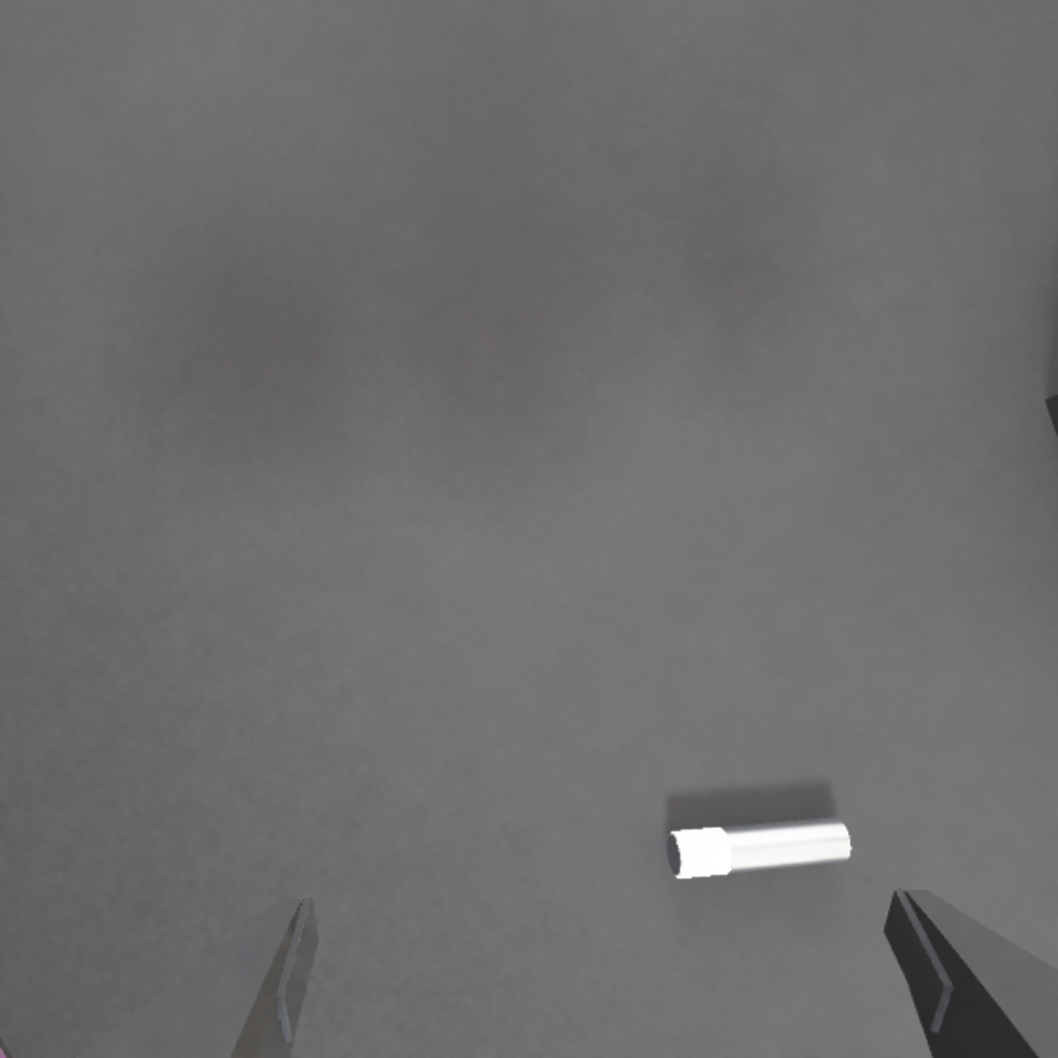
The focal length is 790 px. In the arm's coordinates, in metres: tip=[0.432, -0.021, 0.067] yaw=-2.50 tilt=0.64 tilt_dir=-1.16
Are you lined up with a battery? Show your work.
Battery: at (756, 847)
Spot straight below the gripper: (507, 806)
Error right in the picture ≈ 0.059 m
Error up in the picture ≈ -0.010 m
Picture right, in the arm's axes = (cos(yaw), sin(yaw)) = (cos(-2.50), sin(-2.50)) = (-0.801, -0.598)
Picture up, in the arm's axes = (-sin(yaw), cos(yaw)) = (0.598, -0.801)
Move = error right · picture right + error up · picture up = 0.059 · (-0.801, -0.598) + (-0.010) · (0.598, -0.801) = (-0.053, -0.027) m
Target = tip + move = (0.432, -0.021) + (-0.053, -0.027) = (0.379, -0.048) m
Distance to move = √((-0.053)² + (-0.027)²) = 0.059 m
Lined up (within 0.02 m)? 0.059 ≥ 0.02, so no
